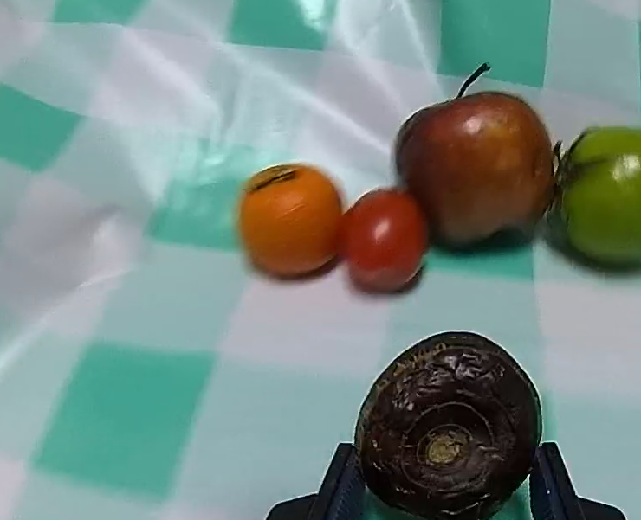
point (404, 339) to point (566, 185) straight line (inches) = 3.5
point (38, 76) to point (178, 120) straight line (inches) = 3.4
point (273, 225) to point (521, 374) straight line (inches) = 4.5
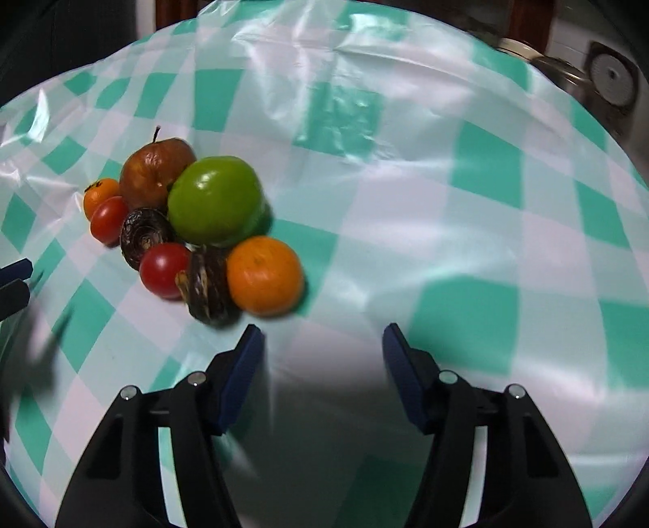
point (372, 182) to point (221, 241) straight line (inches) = 4.1
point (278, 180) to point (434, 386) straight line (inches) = 6.4
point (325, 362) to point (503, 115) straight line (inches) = 8.3
